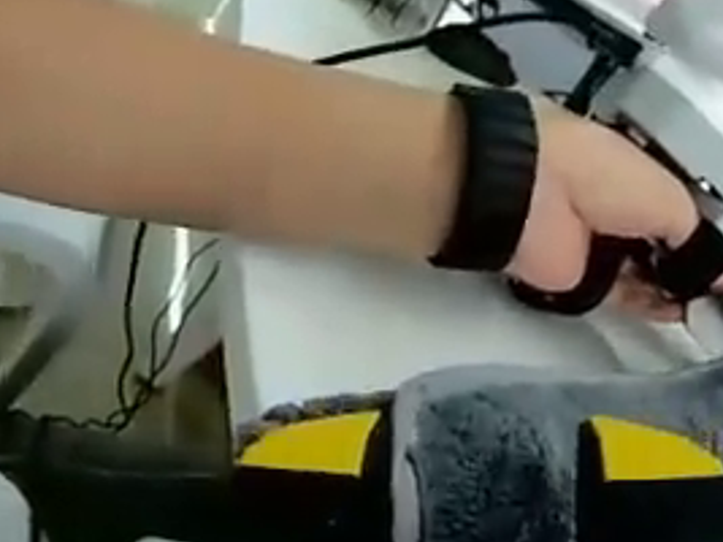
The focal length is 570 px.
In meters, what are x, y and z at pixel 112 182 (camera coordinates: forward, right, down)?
(0.158, -0.075, -0.023)

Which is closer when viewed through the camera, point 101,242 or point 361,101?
point 361,101

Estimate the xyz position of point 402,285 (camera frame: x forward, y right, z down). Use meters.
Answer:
(0.202, 0.014, 0.005)

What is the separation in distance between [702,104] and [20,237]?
33.0cm

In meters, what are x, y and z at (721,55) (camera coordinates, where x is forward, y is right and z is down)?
(0.164, 0.128, -0.074)

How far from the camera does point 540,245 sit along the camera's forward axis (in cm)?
19.2

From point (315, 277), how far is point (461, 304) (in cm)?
6.0

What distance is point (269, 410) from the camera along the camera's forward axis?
134 millimetres

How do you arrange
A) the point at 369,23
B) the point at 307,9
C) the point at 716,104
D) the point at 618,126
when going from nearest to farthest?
the point at 716,104 → the point at 618,126 → the point at 307,9 → the point at 369,23

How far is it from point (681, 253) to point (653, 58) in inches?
3.00

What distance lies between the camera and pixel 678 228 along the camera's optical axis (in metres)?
0.19

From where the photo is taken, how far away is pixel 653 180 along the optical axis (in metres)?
0.18

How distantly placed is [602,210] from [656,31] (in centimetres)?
7.4

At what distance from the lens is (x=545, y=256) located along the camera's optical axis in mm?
196

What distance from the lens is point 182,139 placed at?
15.5 cm

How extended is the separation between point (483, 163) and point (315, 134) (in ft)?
0.17

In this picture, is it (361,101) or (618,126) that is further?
(618,126)

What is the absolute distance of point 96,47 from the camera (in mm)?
144

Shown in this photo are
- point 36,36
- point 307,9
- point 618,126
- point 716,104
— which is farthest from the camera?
point 307,9

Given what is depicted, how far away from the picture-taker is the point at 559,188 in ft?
0.60

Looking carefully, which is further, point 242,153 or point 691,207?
point 691,207

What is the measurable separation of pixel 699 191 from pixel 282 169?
15.2 cm

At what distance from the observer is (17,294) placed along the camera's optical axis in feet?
0.94
